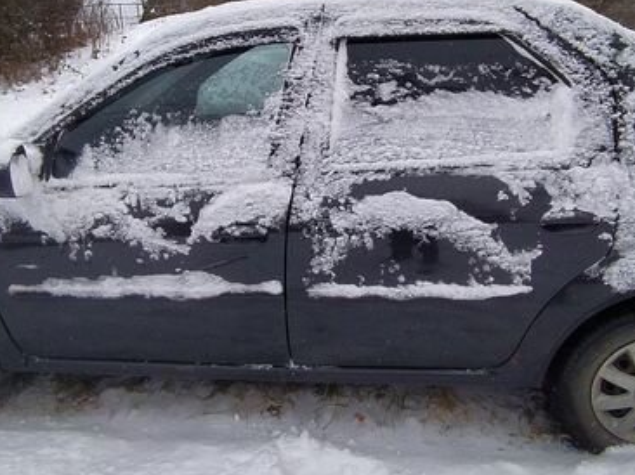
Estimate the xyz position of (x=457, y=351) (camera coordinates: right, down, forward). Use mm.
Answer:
(552, 443, 2184)

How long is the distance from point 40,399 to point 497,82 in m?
2.60

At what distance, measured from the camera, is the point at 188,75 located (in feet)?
7.35

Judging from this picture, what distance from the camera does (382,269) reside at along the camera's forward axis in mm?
2077

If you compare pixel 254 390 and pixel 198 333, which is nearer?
pixel 198 333

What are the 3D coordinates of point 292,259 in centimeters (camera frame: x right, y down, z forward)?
(-10, 8, 209)

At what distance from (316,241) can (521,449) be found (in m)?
1.27

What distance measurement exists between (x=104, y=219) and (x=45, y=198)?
0.88 ft

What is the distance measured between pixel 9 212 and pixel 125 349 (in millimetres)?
745

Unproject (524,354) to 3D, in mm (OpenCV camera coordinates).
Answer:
(808, 450, 2157)

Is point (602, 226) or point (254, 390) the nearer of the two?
point (602, 226)

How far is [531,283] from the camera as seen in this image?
203cm

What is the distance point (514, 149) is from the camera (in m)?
1.99

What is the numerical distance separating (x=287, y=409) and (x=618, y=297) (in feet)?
4.89

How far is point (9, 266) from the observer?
7.39ft

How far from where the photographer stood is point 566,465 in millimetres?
2274

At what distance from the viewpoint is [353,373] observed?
7.51 feet

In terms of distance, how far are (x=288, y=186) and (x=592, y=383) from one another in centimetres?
143

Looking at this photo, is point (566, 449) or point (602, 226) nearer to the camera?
point (602, 226)

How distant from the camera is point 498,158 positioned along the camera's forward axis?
6.50 feet

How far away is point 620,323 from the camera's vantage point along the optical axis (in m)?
2.11
